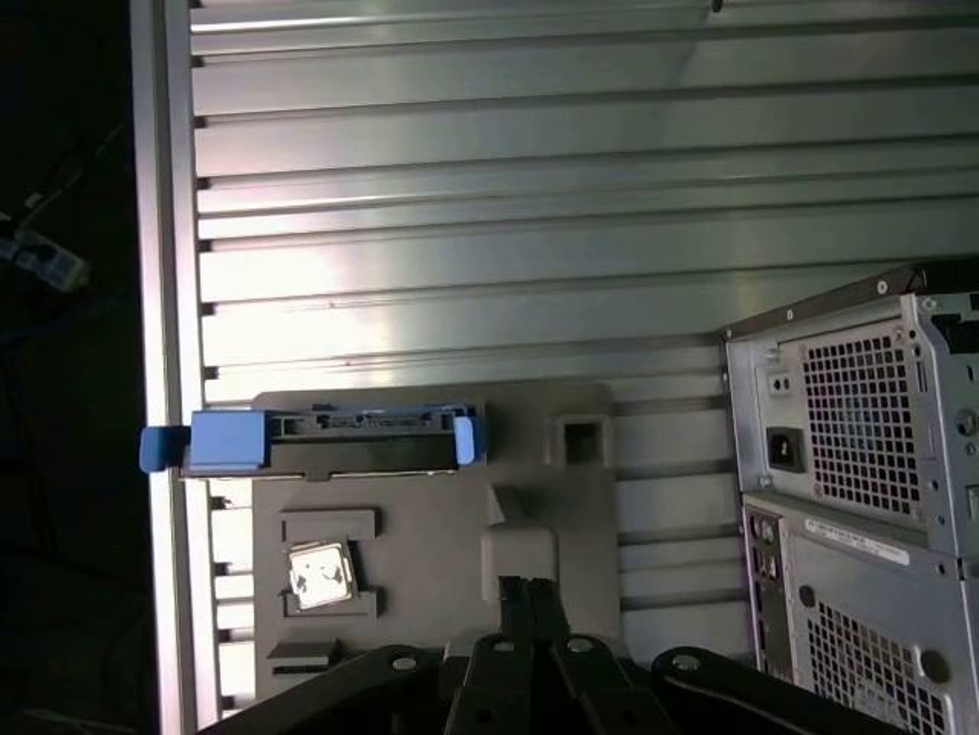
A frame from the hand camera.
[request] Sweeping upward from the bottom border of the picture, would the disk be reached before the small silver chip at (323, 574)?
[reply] no
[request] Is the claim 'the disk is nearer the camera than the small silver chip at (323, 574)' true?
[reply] yes
